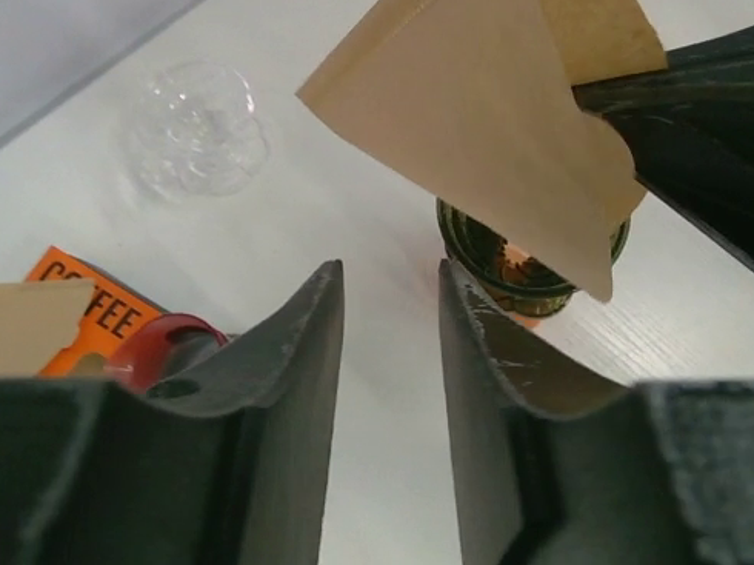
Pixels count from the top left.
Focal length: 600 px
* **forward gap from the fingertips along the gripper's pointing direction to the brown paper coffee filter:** 1.8 cm
